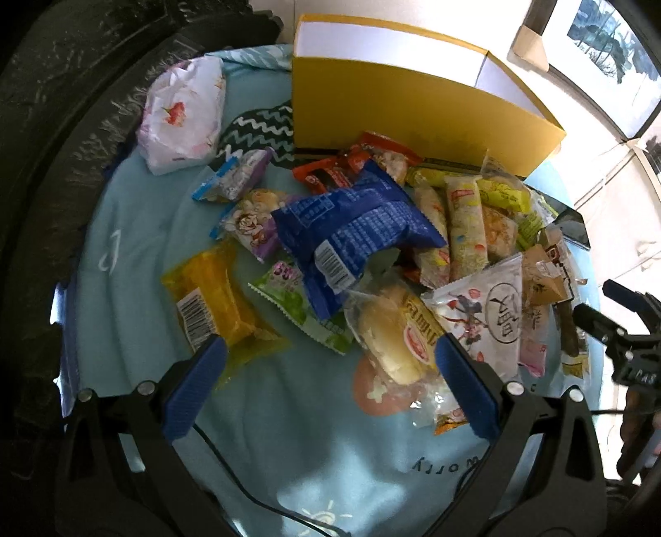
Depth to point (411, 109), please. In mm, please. 194 millimeters
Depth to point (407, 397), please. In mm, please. 181 millimeters
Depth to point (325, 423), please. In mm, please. 168 millimeters
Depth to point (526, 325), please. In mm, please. 179 millimeters
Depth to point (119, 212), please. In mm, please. 195 millimeters
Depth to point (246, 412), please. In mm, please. 166 millimeters
